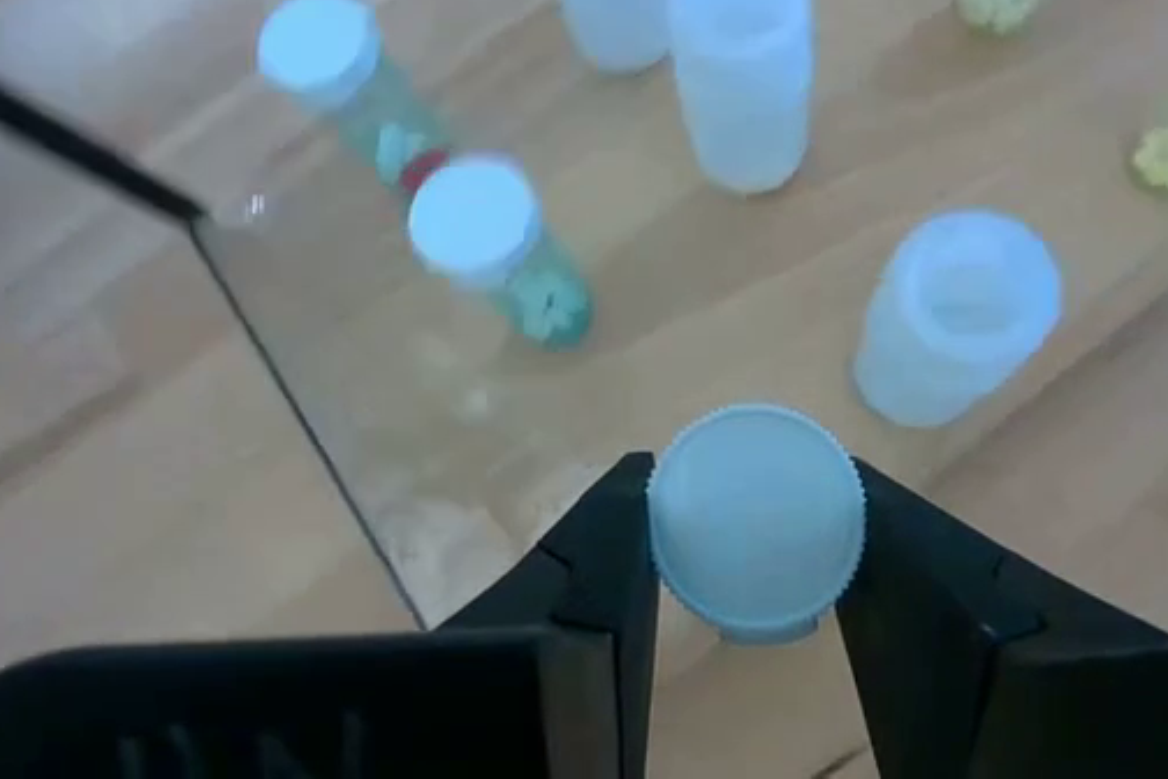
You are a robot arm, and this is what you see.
### Width across the whitish bottle, please. No need to be exact.
It measures about 1 in.

### From the camera, how far is the whitish bottle? No need to be exact.
Around 3 in.

